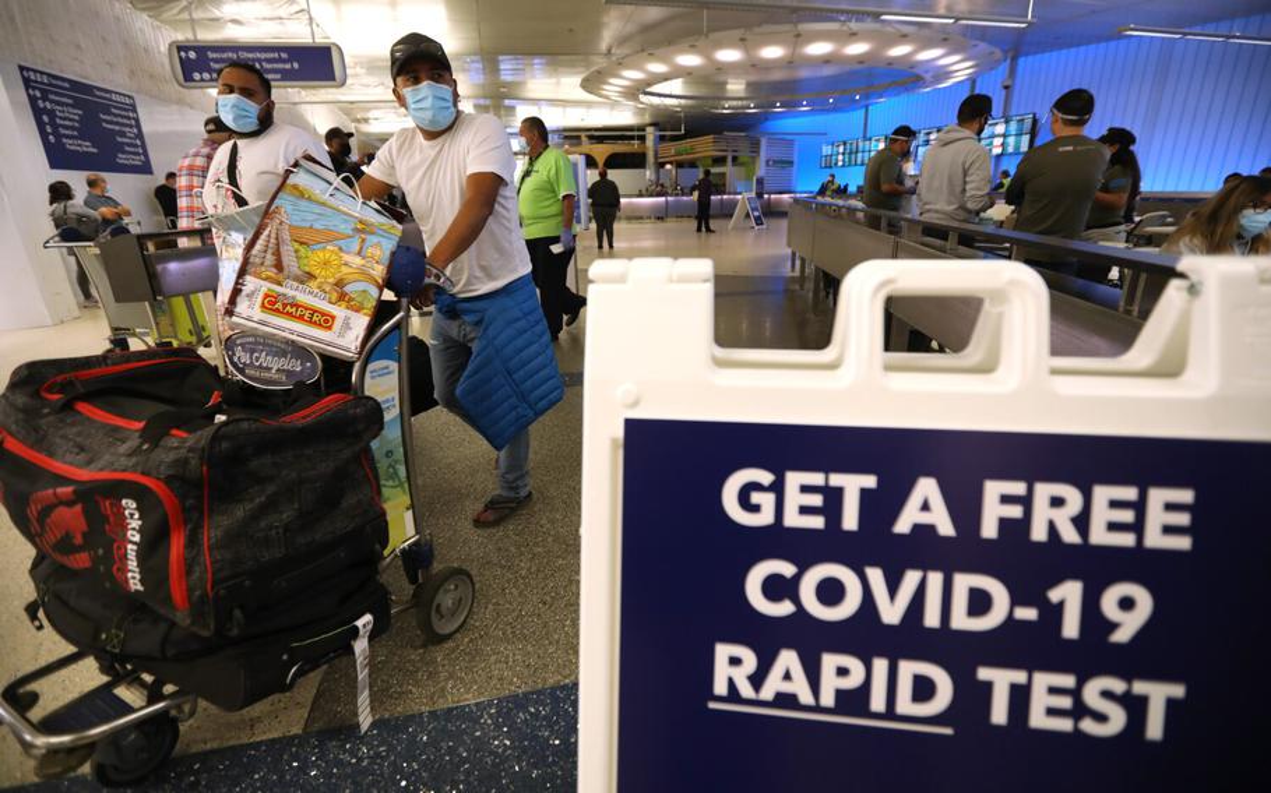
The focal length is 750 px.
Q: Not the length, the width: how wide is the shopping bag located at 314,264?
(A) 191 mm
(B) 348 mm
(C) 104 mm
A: (B) 348 mm
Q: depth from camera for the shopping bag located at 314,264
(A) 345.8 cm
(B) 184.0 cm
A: (B) 184.0 cm
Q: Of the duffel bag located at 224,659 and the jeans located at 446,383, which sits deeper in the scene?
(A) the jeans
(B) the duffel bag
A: (A) the jeans
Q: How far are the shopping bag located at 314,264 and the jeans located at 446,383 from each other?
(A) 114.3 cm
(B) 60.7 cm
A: (A) 114.3 cm
